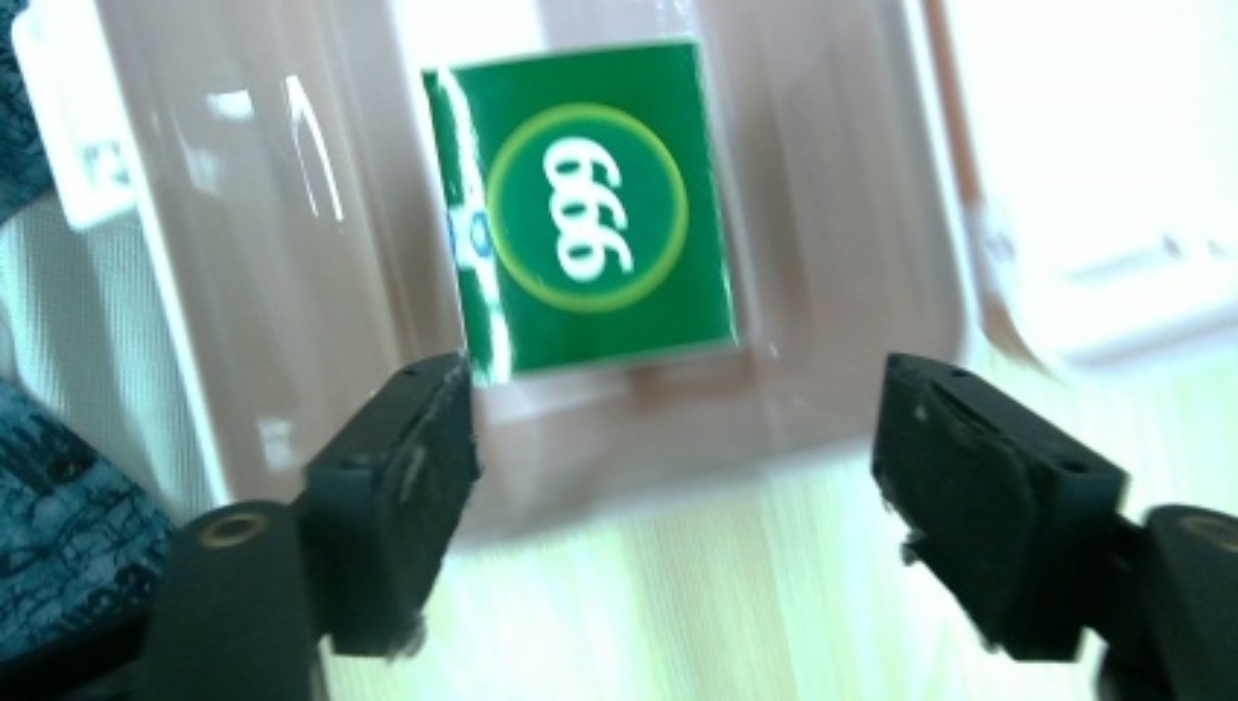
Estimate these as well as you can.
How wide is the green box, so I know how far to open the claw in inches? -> 2.5in
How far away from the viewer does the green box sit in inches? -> 5.9in
